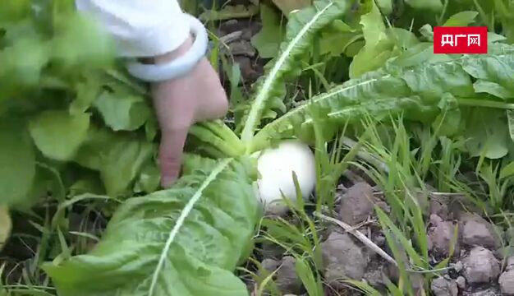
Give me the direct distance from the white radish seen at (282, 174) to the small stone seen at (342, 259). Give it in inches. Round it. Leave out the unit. 5
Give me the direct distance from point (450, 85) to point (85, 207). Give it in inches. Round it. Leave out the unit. 17
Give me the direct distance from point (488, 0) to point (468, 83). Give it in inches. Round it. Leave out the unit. 7
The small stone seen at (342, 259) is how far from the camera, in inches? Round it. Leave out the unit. 50
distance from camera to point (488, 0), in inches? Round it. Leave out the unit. 61
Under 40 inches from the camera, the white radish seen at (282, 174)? no
